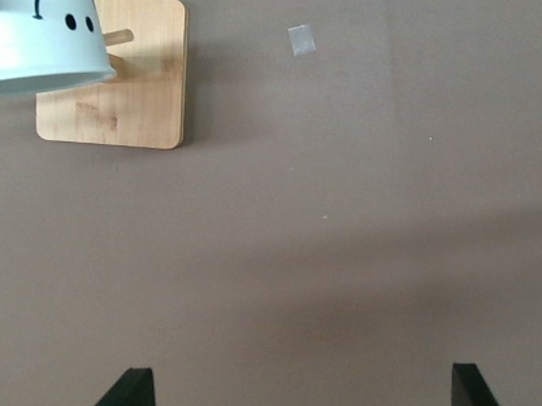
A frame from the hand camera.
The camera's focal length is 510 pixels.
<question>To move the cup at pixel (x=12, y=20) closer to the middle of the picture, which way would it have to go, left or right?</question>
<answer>right</answer>
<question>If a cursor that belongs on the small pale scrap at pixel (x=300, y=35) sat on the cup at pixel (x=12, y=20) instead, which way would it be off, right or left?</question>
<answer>left</answer>
